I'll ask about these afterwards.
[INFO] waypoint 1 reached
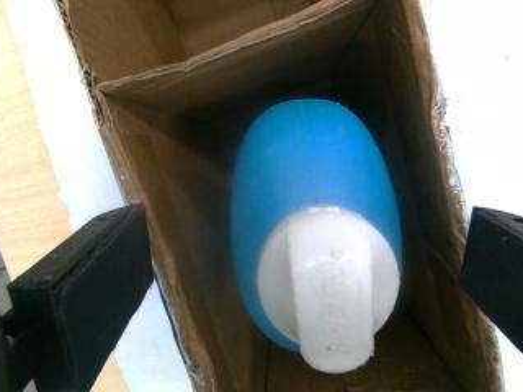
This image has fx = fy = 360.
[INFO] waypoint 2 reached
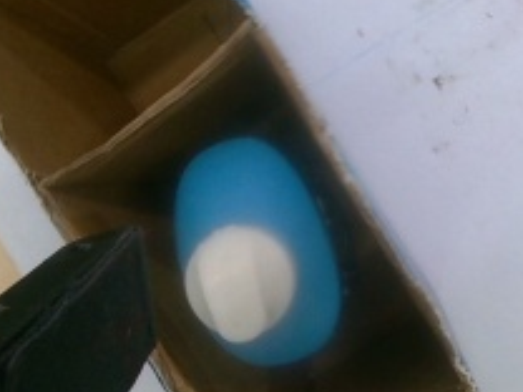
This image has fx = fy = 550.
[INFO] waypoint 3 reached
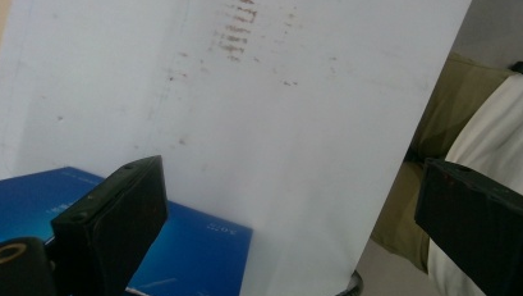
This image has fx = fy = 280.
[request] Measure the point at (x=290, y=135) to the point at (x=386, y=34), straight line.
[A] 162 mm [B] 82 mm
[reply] [A]
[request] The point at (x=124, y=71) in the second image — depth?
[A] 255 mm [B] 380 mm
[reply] [B]
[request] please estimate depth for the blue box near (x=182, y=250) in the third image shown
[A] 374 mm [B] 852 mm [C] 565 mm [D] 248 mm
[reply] [D]
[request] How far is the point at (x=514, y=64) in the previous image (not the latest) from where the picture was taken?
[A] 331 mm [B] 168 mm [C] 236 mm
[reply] [A]
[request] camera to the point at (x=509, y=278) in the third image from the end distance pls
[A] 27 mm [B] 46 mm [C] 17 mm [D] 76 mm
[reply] [D]
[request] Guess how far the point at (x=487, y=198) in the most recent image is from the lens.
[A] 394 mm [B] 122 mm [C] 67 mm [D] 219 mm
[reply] [C]
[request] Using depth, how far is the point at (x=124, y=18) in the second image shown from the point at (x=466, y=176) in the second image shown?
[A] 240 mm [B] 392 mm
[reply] [A]
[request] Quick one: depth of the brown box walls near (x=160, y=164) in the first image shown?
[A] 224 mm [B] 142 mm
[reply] [B]
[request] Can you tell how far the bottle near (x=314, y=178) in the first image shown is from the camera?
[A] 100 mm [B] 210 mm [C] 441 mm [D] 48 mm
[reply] [A]
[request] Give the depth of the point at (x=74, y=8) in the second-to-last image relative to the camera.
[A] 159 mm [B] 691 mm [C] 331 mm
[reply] [C]
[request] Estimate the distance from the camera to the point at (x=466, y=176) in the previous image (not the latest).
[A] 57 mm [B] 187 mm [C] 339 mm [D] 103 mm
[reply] [C]
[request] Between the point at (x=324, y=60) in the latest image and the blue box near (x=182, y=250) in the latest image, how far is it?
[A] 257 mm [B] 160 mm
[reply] [A]
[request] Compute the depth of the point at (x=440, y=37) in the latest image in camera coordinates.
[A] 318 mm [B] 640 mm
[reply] [A]
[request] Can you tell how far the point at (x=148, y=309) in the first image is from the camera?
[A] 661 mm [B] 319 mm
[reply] [B]
